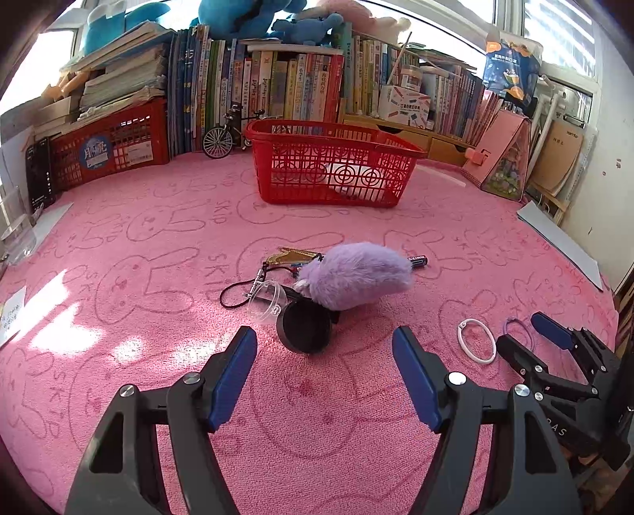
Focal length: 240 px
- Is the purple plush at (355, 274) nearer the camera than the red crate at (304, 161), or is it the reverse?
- The purple plush
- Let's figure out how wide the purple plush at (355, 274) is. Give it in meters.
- About 0.033m
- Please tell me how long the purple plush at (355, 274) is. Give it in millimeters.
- About 65mm
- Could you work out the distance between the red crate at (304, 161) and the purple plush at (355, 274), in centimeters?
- About 17.0cm
